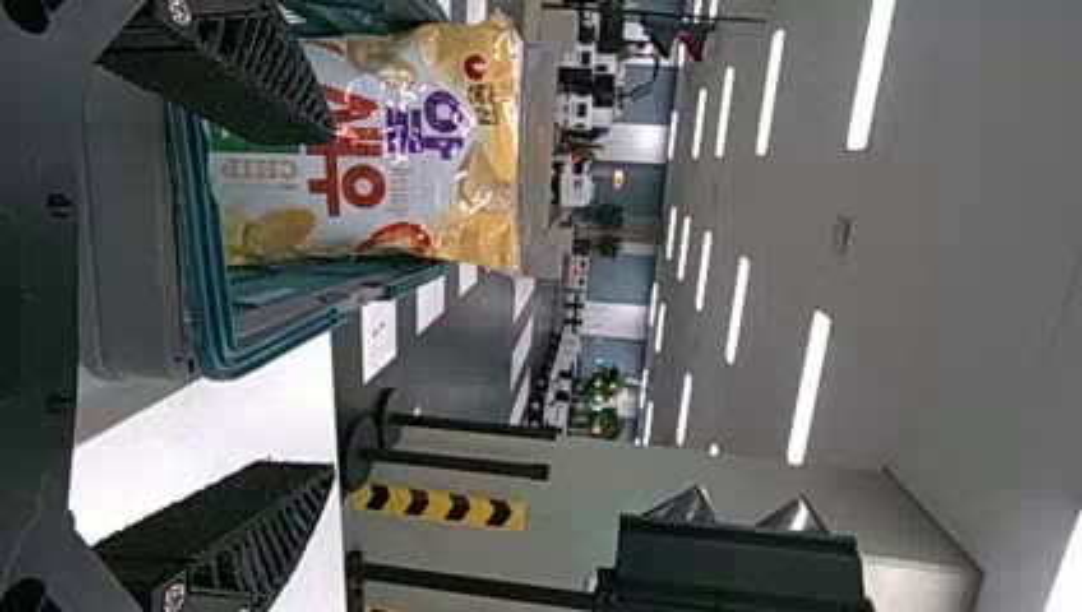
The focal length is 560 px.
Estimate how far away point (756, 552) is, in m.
1.65
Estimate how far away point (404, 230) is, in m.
0.39
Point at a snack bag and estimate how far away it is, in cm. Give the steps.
Location: (407, 187)
Endpoints: (364, 36), (364, 253)
Size in pixels = 253 − 36 = 217 px
Real size ≈ 14.6 cm
Depth = focal length × real size ÷ size in pixels = 560 × 14.6 ÷ 217 = 37.7 cm
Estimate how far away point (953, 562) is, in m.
2.29
